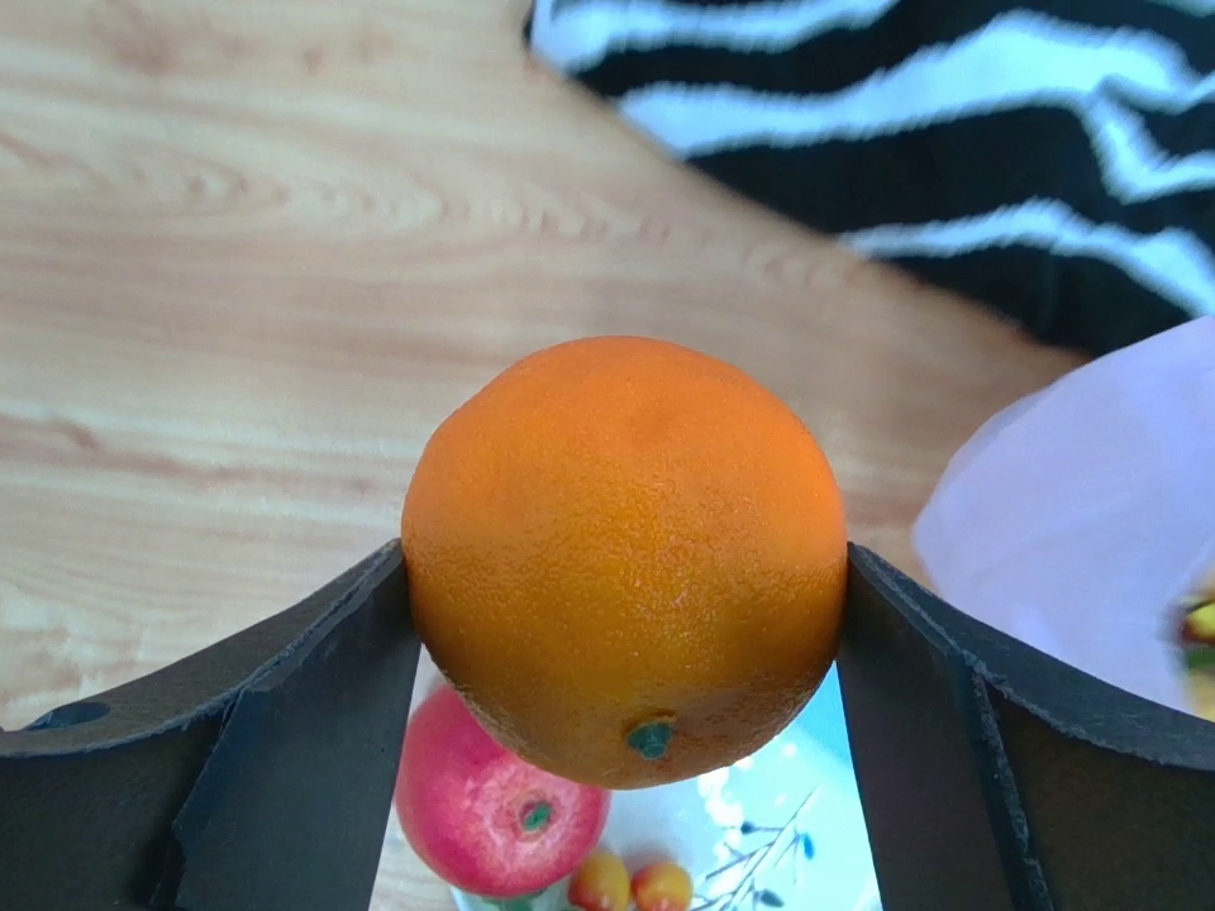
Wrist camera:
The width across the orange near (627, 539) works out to 67 mm.
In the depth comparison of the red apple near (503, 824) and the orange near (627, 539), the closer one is the orange.
